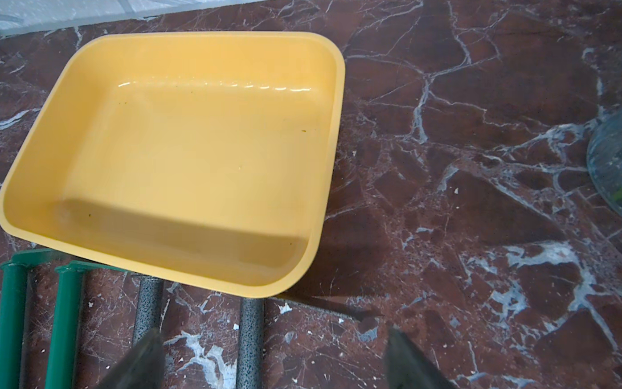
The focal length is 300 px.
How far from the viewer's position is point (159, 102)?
1.246 ft

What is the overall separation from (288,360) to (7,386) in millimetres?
283

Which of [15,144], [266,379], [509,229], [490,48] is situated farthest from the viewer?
[15,144]

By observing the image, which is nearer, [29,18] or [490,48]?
[490,48]

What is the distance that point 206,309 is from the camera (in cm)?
30.1

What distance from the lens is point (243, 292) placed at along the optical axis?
0.23m

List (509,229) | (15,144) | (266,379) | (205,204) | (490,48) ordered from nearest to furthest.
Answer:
(266,379), (509,229), (205,204), (490,48), (15,144)

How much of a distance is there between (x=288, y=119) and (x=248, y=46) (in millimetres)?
90

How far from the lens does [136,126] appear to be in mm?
373

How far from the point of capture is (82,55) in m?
0.34

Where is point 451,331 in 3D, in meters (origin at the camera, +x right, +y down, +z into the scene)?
(0.115, 0.106, 0.279)

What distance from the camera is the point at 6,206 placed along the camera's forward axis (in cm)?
28.3

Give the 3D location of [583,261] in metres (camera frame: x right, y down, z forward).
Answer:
(0.223, 0.050, 0.287)

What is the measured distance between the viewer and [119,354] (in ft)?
0.97

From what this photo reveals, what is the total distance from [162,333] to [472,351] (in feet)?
0.92

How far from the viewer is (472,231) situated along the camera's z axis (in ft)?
0.99

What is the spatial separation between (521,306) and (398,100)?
21.2 centimetres

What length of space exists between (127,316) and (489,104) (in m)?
0.44

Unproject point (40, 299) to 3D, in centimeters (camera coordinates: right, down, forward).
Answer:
(-31.7, 11.5, 32.1)

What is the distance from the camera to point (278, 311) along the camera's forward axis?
295 mm

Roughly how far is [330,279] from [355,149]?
0.436 ft

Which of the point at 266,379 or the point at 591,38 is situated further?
the point at 591,38
